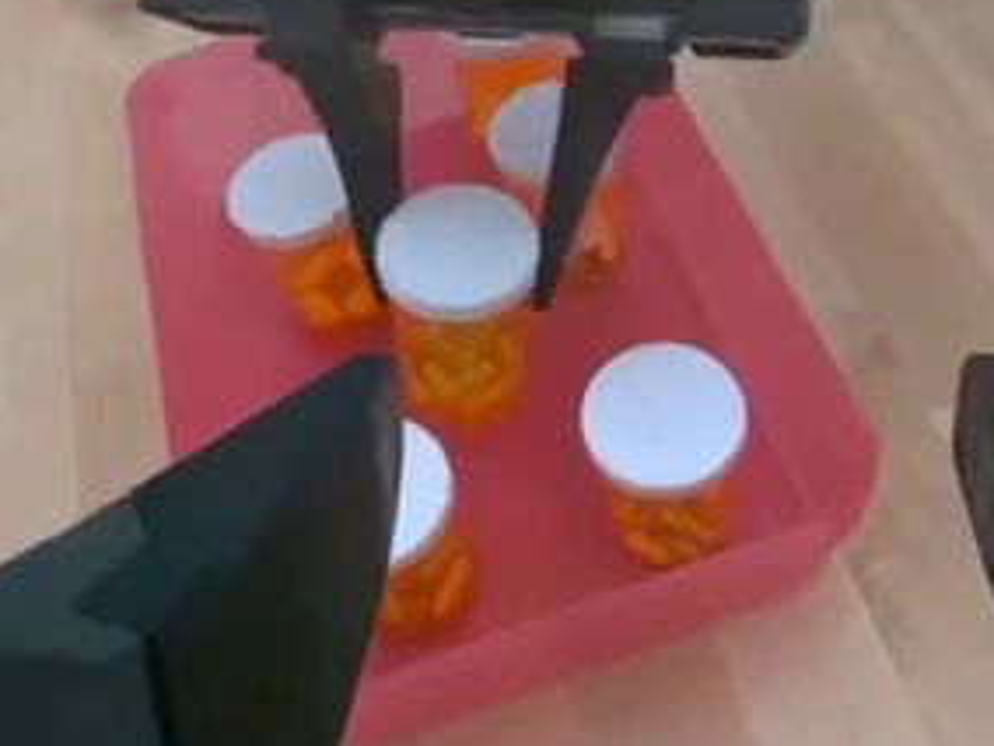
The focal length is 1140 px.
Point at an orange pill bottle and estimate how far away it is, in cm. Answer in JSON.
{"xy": [288, 190], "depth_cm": 37.9}
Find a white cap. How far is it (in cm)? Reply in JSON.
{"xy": [460, 239], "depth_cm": 31.5}
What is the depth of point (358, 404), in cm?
9.6
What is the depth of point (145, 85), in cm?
42.2
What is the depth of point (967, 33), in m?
0.48
